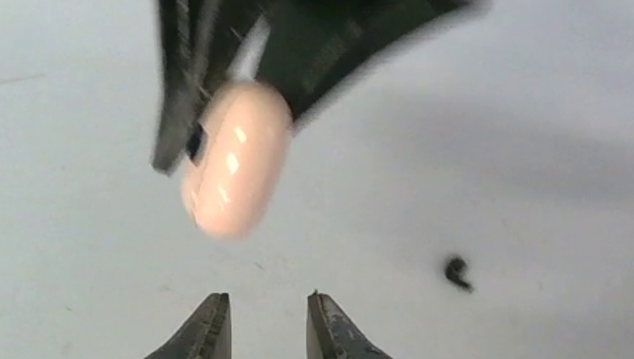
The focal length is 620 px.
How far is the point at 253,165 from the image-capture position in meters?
0.201

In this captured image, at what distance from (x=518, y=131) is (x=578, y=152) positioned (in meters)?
0.063

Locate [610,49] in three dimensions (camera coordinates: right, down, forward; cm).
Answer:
(24.8, -10.9, 55.5)

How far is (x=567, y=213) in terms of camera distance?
1.693 ft

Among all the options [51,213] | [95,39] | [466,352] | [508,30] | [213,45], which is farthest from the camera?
[508,30]

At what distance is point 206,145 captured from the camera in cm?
21.1

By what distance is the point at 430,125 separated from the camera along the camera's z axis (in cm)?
47.3

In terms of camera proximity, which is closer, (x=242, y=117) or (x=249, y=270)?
(x=242, y=117)

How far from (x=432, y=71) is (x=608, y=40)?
0.599 ft

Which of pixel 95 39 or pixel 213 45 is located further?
pixel 95 39

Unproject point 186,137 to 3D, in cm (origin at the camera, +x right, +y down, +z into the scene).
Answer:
(-4.6, -1.5, 21.8)

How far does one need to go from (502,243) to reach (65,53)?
341 millimetres

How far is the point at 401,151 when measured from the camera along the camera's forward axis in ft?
1.510

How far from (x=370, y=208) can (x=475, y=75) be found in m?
0.140

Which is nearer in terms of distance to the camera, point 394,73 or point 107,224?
point 107,224

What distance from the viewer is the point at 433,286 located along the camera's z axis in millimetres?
458

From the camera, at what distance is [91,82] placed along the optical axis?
14.90 inches

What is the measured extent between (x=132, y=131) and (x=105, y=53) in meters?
0.051

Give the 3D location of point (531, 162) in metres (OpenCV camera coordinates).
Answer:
(0.169, -0.012, 0.507)

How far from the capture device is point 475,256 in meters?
0.475

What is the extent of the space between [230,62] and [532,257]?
37.0 centimetres

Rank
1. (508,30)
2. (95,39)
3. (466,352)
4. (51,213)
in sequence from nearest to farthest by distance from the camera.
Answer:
(51,213) < (95,39) < (466,352) < (508,30)

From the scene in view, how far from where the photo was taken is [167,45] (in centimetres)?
22.6
